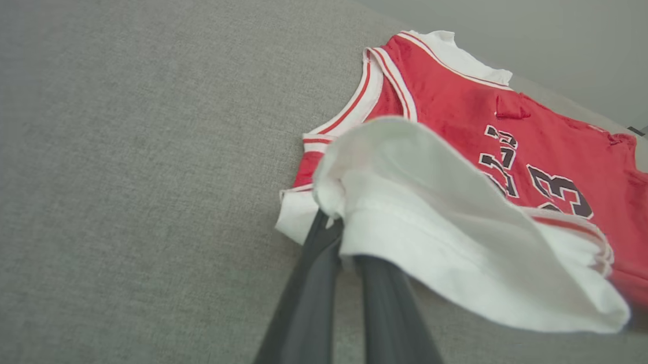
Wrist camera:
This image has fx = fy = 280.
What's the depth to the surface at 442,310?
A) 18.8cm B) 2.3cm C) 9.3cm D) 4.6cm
A
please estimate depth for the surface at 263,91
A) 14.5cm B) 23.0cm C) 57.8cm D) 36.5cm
B
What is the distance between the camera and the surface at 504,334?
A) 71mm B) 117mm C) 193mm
C
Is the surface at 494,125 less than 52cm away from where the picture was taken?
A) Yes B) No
A
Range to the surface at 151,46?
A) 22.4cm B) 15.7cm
A
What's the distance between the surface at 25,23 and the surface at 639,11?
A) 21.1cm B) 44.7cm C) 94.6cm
C
